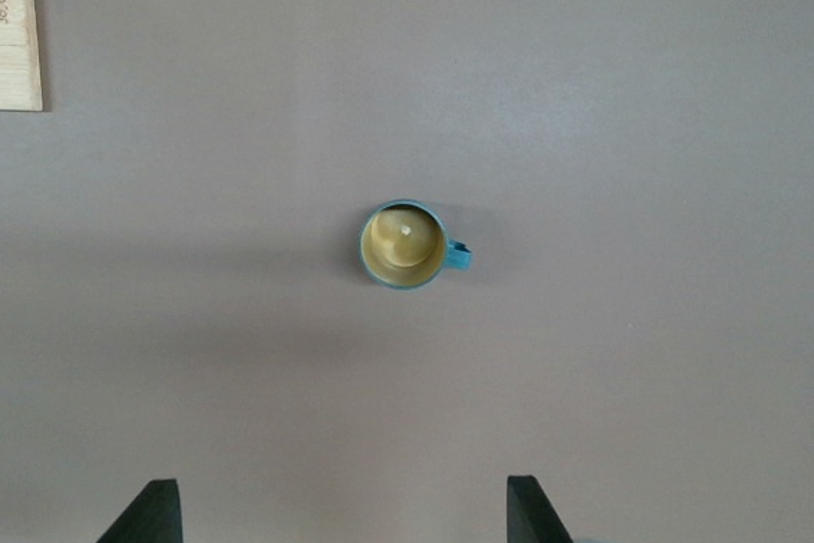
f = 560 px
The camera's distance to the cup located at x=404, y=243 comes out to 60 cm.
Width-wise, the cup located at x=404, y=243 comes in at 9 cm.
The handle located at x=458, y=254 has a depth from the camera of 59 cm.
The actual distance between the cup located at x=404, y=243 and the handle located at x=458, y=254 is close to 6 cm.
